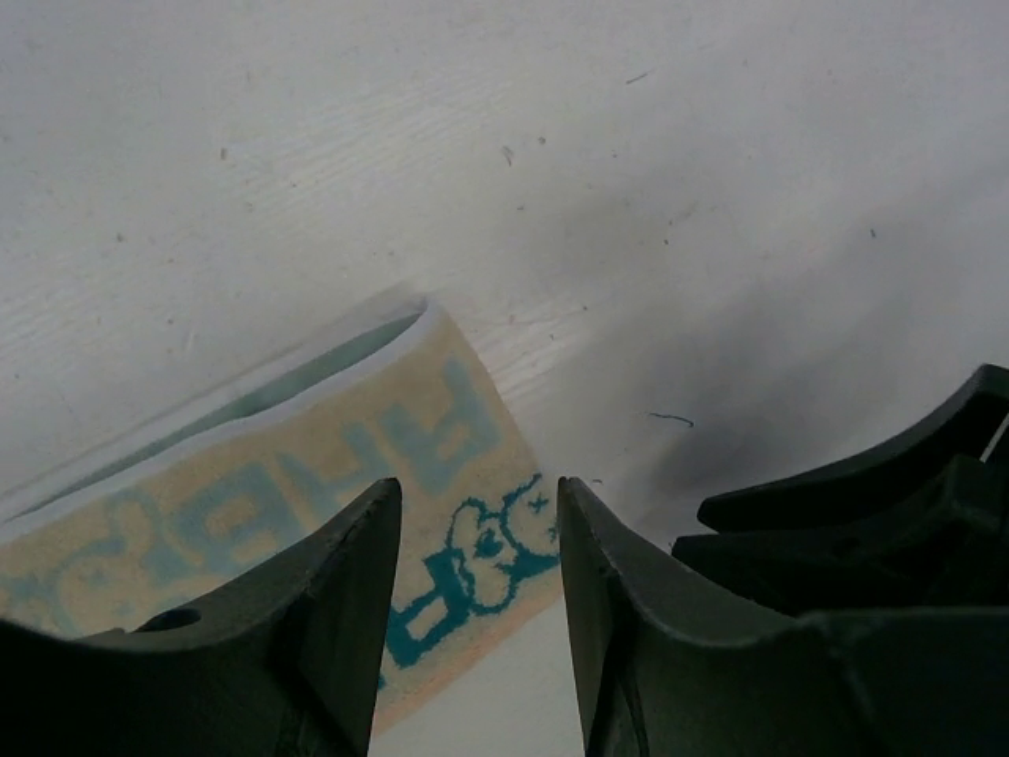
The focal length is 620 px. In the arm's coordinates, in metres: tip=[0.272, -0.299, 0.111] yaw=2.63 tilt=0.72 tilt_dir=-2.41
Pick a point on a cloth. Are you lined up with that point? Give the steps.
Cloth: at (186, 503)
Spot straight below the gripper: (422, 404)
Offset right in the image ~ -0.087 m
Offset up in the image ~ -0.033 m
Image right, in the arm's axes = (cos(yaw), sin(yaw)) = (cos(2.63), sin(2.63)) = (-0.872, 0.490)
Image up, in the arm's axes = (-sin(yaw), cos(yaw)) = (-0.490, -0.872)
Move = offset right * image right + offset up * image up = -0.087 * (-0.872, 0.490) + (-0.033) * (-0.490, -0.872) = (0.092, -0.014) m
Goal = tip + move = (0.272, -0.299) + (0.092, -0.014) = (0.364, -0.313) m
Distance to move = sqrt(0.092**2 + (-0.014)**2) = 0.093 m
Lined up (within 0.02 m)? 0.093 >= 0.02, so no
